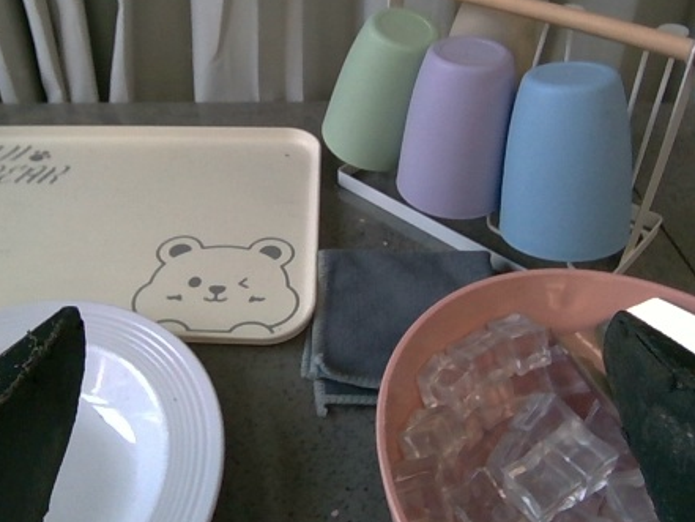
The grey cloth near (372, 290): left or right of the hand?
Hmm, right.
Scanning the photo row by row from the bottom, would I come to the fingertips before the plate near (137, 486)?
No.
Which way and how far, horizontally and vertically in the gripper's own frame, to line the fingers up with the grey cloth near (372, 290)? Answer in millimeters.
To line the gripper up with the grey cloth near (372, 290) in its own frame, it should move 44 mm to the right and 200 mm down.
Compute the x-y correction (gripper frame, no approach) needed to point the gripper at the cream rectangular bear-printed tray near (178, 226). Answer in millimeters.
To center the cream rectangular bear-printed tray near (178, 226) on the tool axis, the gripper moves 101 mm to the left and 210 mm down.
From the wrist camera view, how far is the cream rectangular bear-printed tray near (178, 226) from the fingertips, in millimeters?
416 mm from the fingertips.
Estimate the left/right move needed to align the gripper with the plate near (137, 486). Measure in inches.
For the plate near (137, 486): 3.4 in to the left.
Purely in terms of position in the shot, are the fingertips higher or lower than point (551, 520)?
In the shot, the fingertips appear higher than point (551, 520).
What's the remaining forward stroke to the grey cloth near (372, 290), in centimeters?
Looks like 25.3 cm.
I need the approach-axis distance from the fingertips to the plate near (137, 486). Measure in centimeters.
Around 12.0 cm forward.
